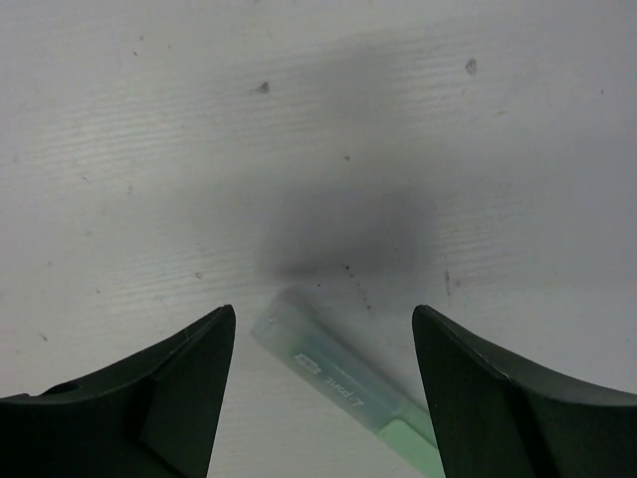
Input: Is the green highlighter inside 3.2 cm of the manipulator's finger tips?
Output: No
